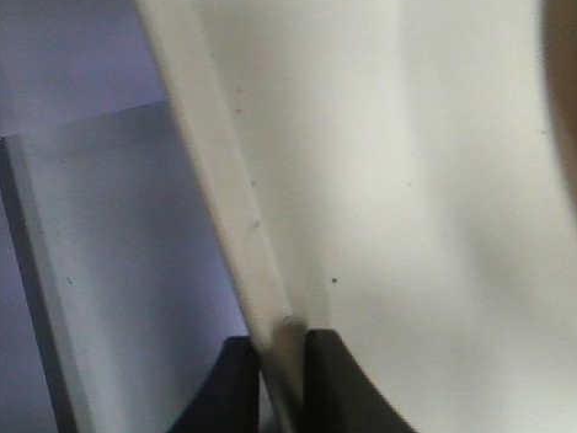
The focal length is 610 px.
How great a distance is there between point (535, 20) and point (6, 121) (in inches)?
34.87

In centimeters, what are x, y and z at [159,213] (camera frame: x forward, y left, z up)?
(107.1, 22.9, 0.6)

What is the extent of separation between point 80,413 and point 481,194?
1.055 m

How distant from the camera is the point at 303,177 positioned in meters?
0.131

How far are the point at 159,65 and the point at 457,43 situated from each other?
60 millimetres

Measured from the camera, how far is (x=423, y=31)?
0.407 ft

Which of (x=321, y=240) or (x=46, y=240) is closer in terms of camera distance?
(x=321, y=240)

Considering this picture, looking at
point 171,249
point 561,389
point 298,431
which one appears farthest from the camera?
point 171,249

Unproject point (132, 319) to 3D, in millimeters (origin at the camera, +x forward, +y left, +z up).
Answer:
(1061, 274, -180)

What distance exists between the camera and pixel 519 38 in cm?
12.5

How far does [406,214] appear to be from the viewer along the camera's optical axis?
0.444 ft

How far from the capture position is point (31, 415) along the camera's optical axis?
0.889 m

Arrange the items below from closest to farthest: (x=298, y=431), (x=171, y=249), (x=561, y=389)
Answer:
(x=298, y=431), (x=561, y=389), (x=171, y=249)

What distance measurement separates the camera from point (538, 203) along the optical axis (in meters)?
0.135

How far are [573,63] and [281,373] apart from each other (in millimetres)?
87

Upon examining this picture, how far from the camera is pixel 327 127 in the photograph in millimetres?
129

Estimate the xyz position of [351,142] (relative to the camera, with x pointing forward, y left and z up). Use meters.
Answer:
(0.130, -0.013, 0.016)

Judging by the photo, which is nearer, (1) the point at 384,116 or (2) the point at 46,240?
(1) the point at 384,116

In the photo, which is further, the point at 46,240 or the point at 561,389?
the point at 46,240

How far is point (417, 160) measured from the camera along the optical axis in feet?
0.436

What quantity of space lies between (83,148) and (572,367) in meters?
1.012

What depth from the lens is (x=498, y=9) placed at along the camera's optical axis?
0.123m

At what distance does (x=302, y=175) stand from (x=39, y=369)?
94.8 centimetres
